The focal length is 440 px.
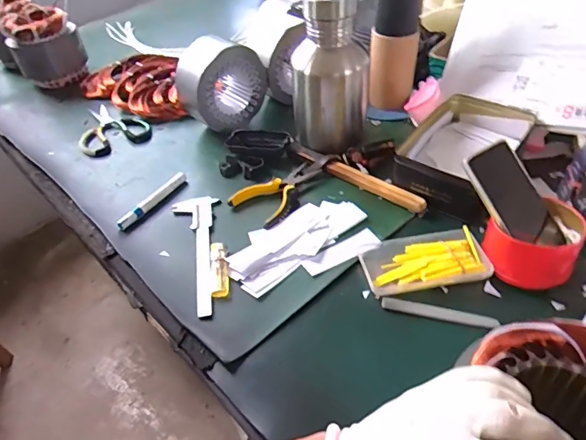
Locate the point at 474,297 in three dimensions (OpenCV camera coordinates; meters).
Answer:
(0.222, 0.096, 0.536)

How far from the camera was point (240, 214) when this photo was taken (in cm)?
68.3

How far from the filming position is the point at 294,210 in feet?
2.161

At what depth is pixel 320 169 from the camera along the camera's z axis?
2.362ft

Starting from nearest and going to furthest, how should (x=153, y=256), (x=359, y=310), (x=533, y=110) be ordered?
(x=359, y=310) → (x=153, y=256) → (x=533, y=110)

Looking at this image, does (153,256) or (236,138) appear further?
(236,138)

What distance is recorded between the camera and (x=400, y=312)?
0.529 metres

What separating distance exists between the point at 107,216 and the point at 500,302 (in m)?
0.560

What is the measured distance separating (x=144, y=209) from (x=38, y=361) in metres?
1.010

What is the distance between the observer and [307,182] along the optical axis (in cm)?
70.9

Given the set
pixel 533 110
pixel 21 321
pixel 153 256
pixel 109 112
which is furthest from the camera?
pixel 21 321

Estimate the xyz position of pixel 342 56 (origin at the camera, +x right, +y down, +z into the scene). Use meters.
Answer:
(0.073, -0.242, 0.682)

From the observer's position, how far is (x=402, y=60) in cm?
82.7

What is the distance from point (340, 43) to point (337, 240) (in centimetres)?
30.1

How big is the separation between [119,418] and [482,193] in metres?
1.130

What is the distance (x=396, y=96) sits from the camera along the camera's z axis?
0.860 metres

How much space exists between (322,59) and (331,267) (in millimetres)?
329

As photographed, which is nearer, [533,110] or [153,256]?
[153,256]

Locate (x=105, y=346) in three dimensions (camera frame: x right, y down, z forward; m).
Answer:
(-0.613, 0.416, 1.409)

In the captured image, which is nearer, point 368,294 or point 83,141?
point 368,294

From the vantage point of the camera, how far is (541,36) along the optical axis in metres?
0.712

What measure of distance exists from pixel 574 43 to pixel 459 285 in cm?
42.5

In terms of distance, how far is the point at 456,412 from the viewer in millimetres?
261
